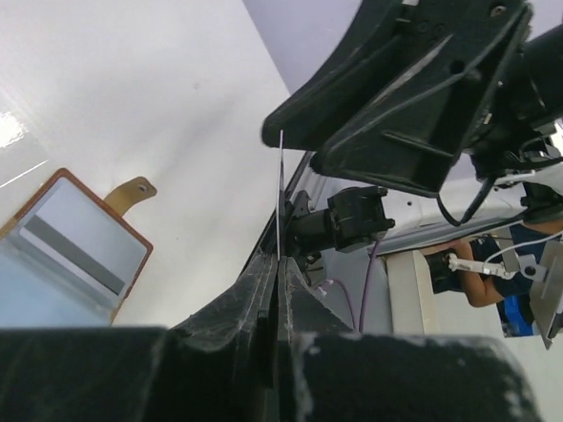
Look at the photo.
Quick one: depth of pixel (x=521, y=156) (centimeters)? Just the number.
27

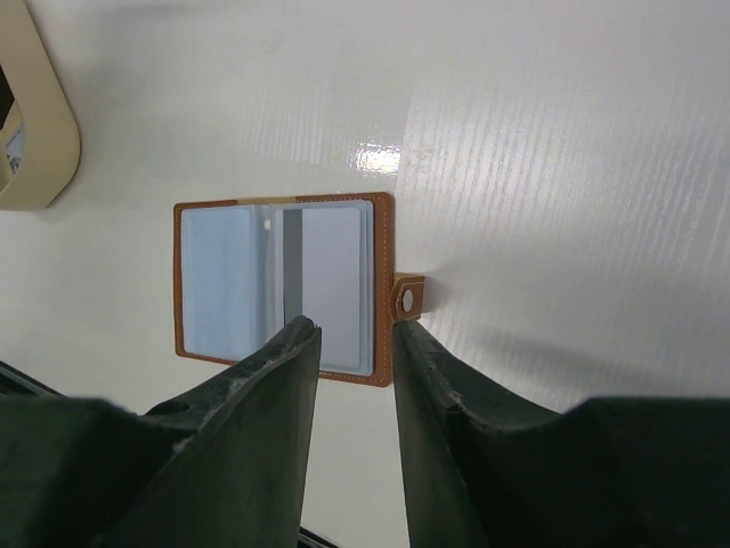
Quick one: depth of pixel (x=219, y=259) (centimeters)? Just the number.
27

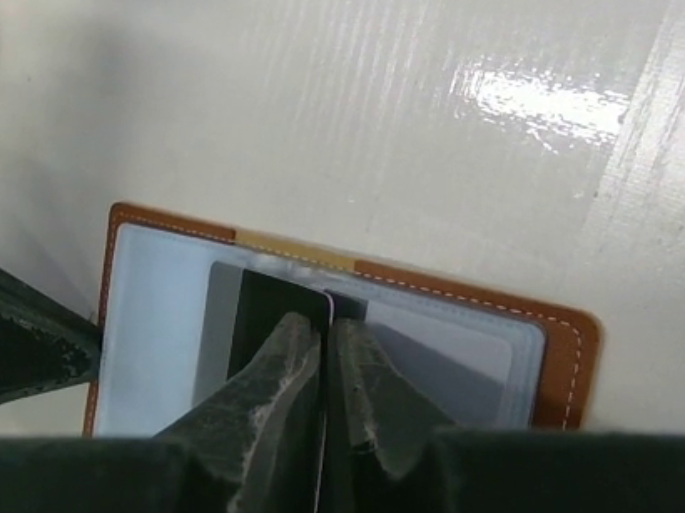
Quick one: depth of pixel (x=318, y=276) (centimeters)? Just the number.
16

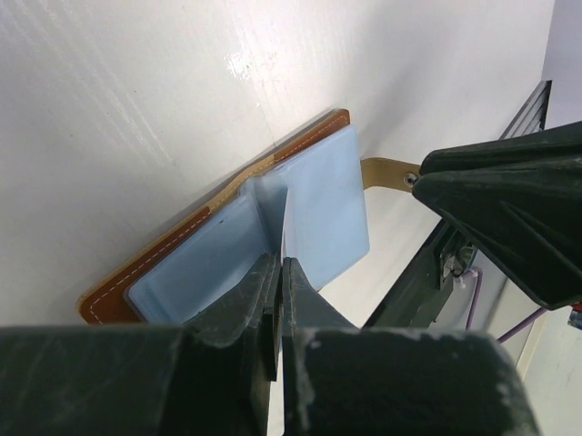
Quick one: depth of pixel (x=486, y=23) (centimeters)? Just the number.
31

